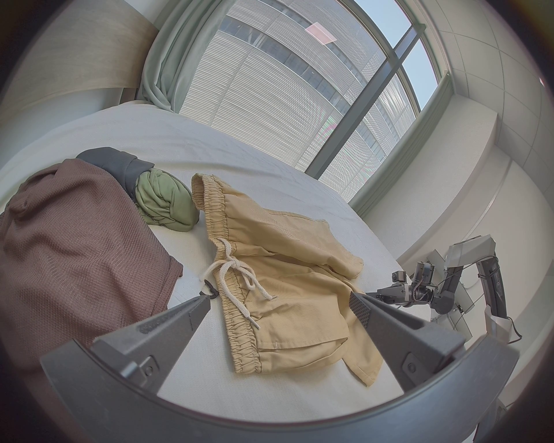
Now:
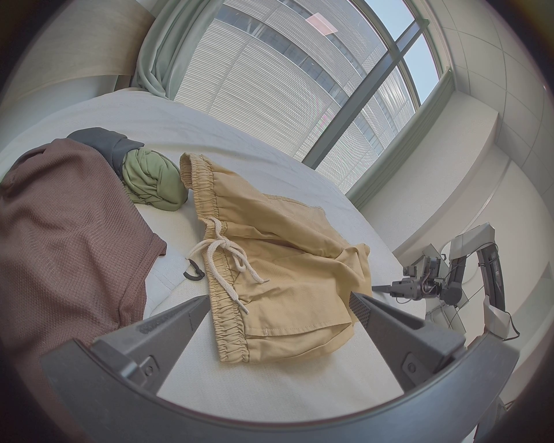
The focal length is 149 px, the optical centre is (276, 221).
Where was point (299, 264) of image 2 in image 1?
[305, 280]
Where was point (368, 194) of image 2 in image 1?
[372, 202]
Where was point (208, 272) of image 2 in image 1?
[220, 292]
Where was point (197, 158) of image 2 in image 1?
[209, 179]
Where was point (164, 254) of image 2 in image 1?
[180, 276]
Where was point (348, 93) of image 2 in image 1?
[349, 101]
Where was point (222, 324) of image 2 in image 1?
[236, 339]
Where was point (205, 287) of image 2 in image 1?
[219, 305]
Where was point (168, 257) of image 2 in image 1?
[185, 279]
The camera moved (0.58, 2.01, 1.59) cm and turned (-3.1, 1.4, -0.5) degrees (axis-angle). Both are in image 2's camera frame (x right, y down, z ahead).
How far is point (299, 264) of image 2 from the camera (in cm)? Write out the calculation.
Same point in image 1: (305, 280)
Lens distortion: small
Without the rotation = (305, 280) rotated by (3.1, -1.4, 0.5) degrees = (300, 271)
Parallax in y = 271 − 264 = 7 px, too small to triangulate
Estimated depth ≈ 24.5 cm
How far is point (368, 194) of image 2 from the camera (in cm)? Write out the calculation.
Same point in image 1: (372, 202)
Lens distortion: too large to triangulate
Estimated depth ≈ 176.9 cm
